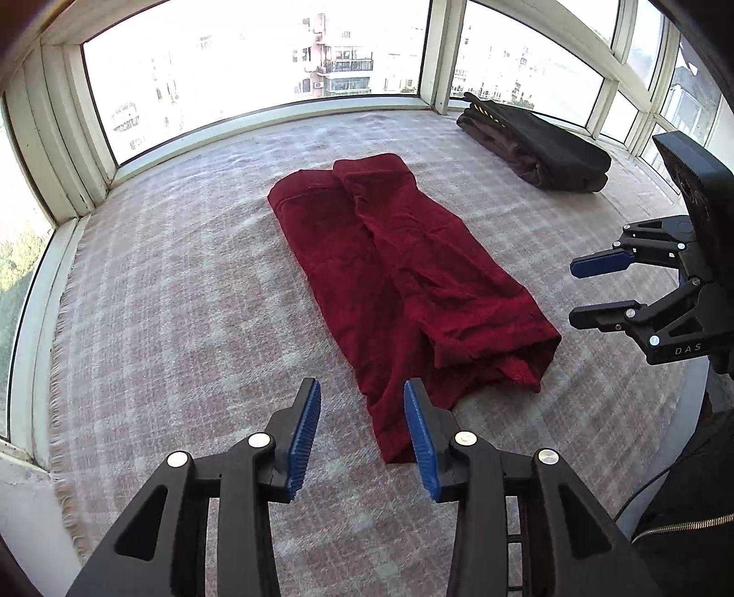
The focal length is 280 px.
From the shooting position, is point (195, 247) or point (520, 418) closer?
point (520, 418)

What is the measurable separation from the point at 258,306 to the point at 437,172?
0.281 metres

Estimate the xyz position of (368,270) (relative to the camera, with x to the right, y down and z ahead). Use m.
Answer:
(0.004, -0.032, 0.214)

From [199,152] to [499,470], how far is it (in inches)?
20.73

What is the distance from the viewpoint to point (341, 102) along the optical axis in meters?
0.429

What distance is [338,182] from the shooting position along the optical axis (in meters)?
0.256

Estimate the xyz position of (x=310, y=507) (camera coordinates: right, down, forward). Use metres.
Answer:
(-0.031, 0.117, 0.137)

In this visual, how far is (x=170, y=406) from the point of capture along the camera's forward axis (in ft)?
0.525

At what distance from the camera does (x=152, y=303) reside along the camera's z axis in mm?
204

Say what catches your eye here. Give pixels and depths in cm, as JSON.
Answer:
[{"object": "plaid blanket", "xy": [184, 298], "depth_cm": 20.9}, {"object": "red garment", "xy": [404, 279], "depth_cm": 19.9}]

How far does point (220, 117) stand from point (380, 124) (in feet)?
0.941

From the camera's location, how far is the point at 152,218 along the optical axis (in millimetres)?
268

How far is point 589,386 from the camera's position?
0.181 m

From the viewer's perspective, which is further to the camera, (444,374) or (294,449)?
(444,374)

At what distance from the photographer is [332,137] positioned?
0.372 m

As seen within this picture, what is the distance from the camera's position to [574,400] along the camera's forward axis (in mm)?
175

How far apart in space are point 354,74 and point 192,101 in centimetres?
30.5
